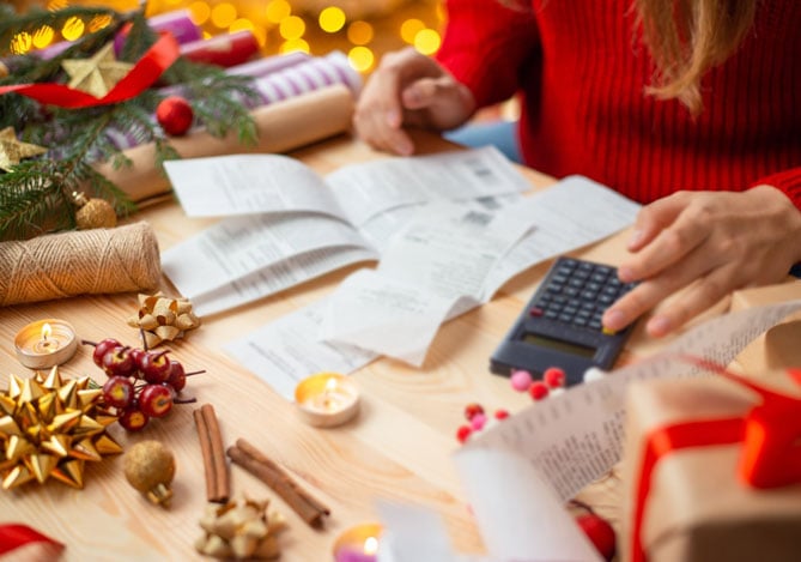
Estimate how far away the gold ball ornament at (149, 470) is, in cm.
66.0
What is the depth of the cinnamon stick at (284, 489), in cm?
67.6
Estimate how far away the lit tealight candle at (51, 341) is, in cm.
83.5
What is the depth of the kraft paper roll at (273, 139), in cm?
117.5
